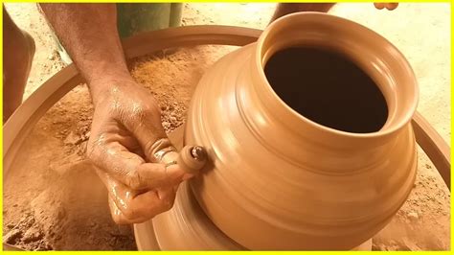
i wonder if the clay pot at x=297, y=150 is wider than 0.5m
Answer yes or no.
no
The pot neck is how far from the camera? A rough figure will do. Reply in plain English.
The depth is 0.91m.
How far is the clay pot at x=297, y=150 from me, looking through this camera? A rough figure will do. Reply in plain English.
0.84m.
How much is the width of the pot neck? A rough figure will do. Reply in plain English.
I'd estimate 0.20m.
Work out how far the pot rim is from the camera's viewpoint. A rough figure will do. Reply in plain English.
Depth: 0.89m.
